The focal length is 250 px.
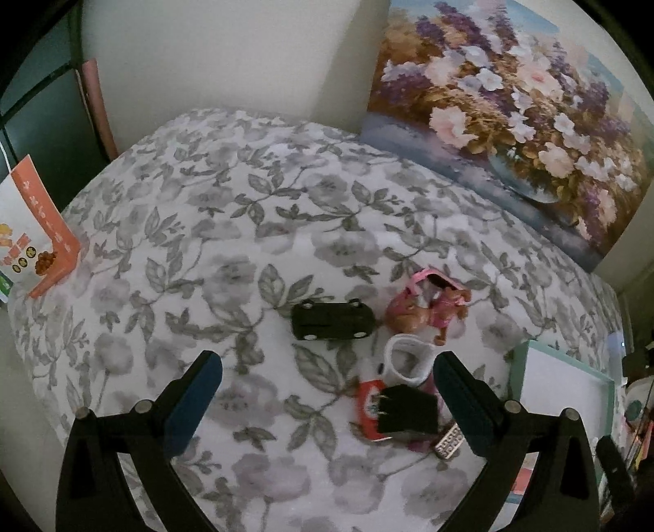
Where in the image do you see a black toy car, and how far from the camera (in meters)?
(333, 321), 0.216 meters

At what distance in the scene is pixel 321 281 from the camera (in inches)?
10.37

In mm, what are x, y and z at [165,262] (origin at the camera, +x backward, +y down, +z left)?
(-258, -23, 193)

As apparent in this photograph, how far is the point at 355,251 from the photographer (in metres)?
0.286

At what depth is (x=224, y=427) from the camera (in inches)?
7.09

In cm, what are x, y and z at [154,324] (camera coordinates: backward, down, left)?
(-21.9, 4.6, 18.2)

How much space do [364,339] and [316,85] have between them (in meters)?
0.510

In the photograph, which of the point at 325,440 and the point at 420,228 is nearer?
the point at 325,440

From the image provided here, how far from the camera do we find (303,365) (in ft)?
0.715

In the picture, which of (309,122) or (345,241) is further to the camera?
(309,122)

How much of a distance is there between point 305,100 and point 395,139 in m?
0.234

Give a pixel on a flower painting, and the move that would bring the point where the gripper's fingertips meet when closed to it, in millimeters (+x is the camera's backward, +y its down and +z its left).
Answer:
[511, 123], offset (-134, -293, -304)

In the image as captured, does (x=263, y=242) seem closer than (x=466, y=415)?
No

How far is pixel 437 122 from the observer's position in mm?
334

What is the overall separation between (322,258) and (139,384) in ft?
0.797

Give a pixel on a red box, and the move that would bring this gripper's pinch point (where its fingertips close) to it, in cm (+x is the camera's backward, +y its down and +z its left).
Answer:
(368,409), offset (-5.7, 7.2, -3.5)

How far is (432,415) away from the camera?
6.71 inches

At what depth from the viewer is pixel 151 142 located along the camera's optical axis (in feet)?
1.357

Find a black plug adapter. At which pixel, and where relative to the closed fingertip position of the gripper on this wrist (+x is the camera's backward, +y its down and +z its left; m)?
[405,413], offset (-0.027, 0.061, -0.057)

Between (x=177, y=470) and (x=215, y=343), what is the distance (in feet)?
0.447

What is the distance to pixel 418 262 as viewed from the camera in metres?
0.287

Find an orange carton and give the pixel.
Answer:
[45, 246]
